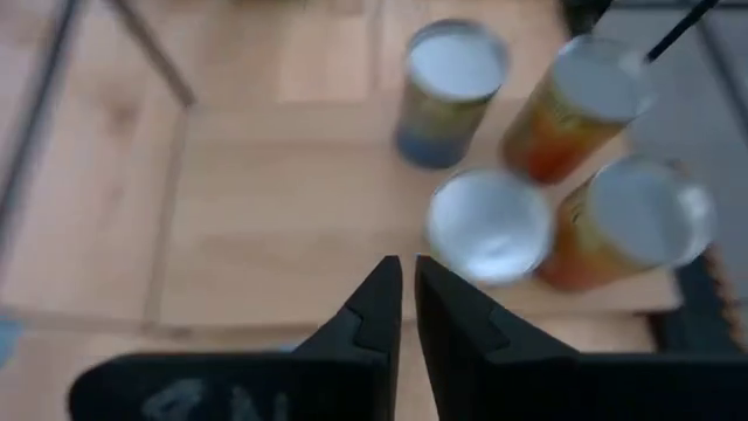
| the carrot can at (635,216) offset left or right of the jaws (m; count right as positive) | 0.137 |
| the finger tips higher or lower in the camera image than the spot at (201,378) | higher |
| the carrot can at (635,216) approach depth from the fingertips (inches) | 4.0 |
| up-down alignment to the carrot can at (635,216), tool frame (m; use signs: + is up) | -0.023 |
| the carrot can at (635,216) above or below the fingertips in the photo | above |
